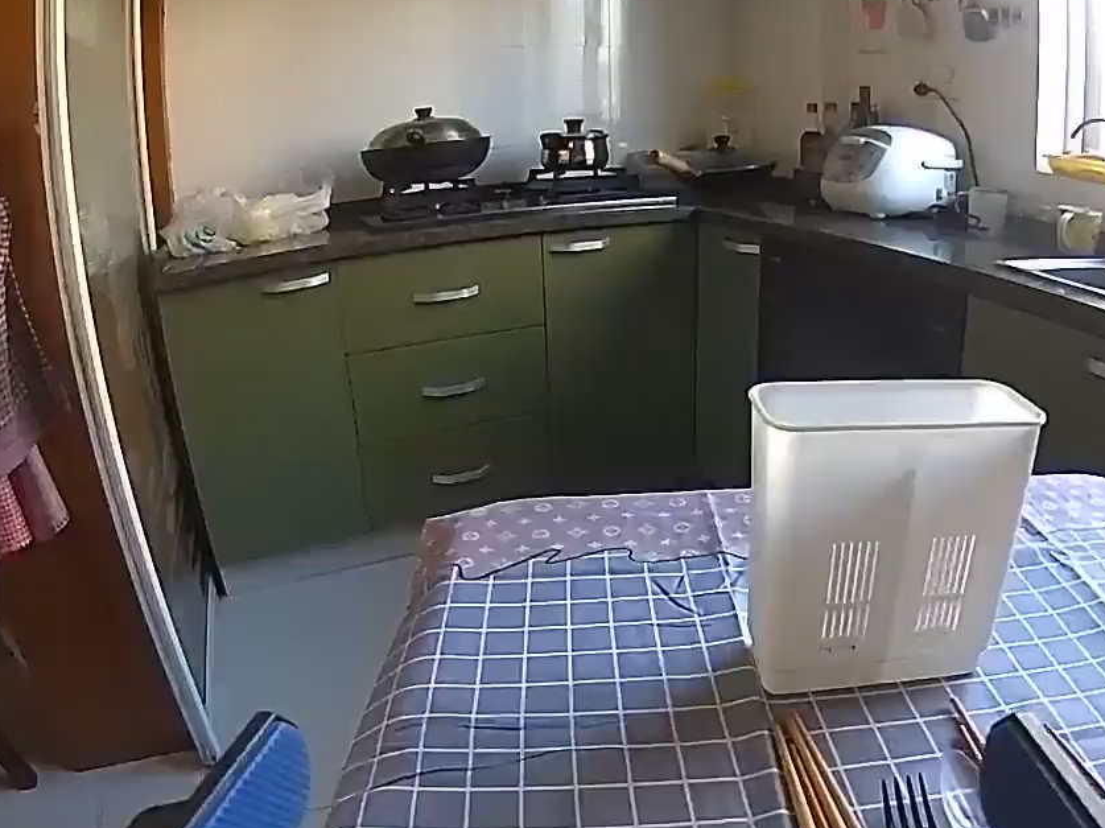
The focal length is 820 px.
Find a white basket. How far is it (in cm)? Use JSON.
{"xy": [886, 493], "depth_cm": 37.4}
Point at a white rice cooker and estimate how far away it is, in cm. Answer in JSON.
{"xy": [879, 171], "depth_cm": 163.4}
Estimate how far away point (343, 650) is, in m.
1.63
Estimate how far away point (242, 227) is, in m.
1.66
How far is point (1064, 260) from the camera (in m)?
1.30
